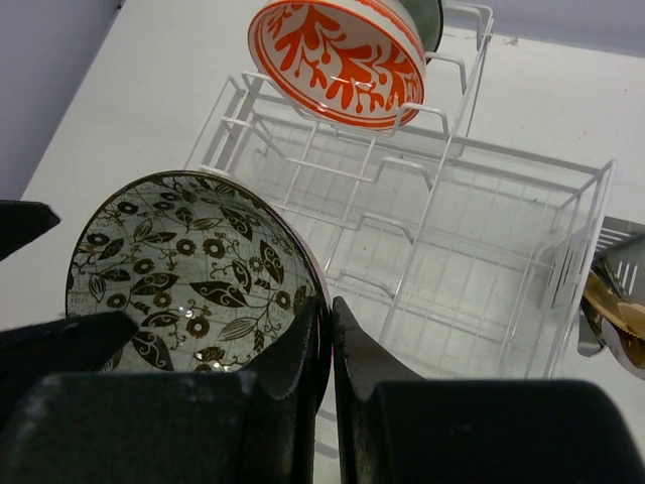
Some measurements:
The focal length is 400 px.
the surface at x=418, y=278 camera range	0.478 meters.
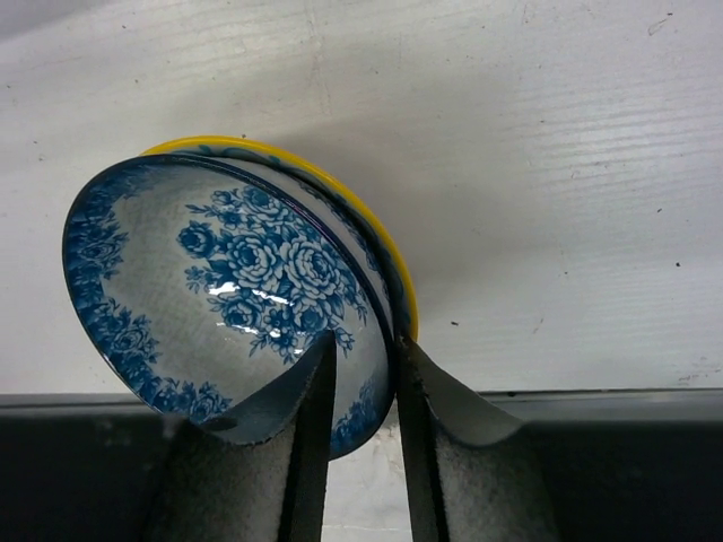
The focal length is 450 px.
the surface at x=556, y=324 camera range	0.193 meters.
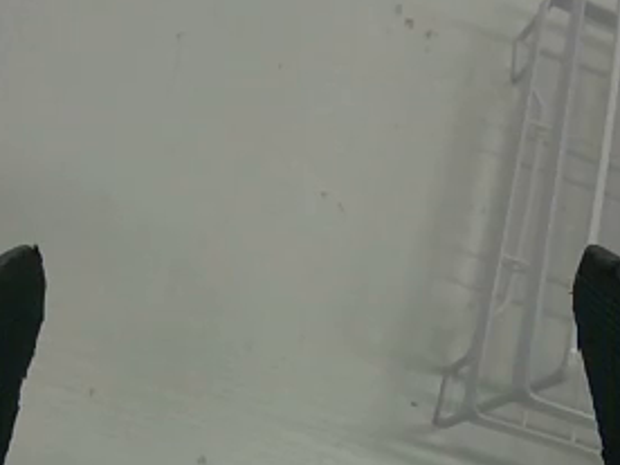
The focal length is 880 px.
the surface at x=158, y=409 camera range	0.432 meters.
